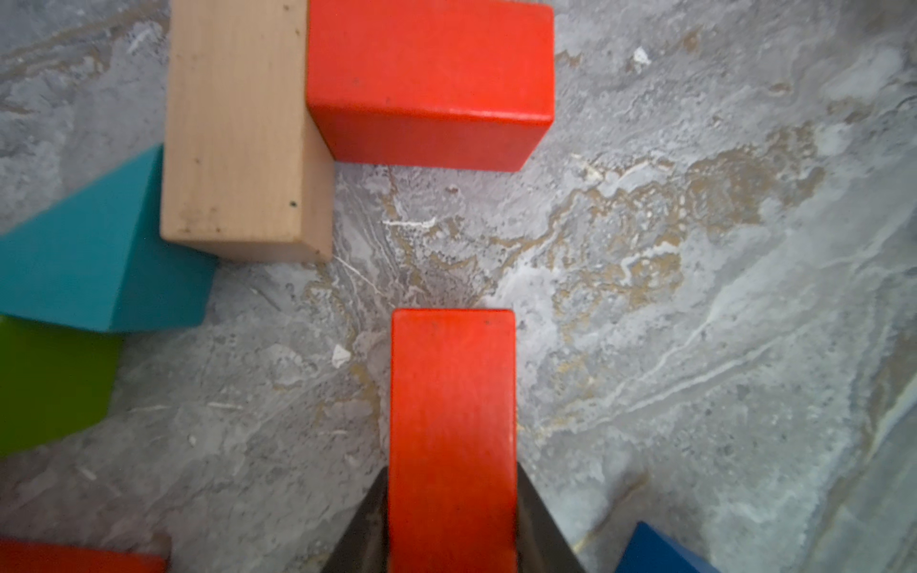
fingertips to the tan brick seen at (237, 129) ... Left by 1.9 inches, up by 3.4 inches and forward by 0.6 inches.
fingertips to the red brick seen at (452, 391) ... Right by 0.0 inches, up by 1.3 inches and back by 0.2 inches.
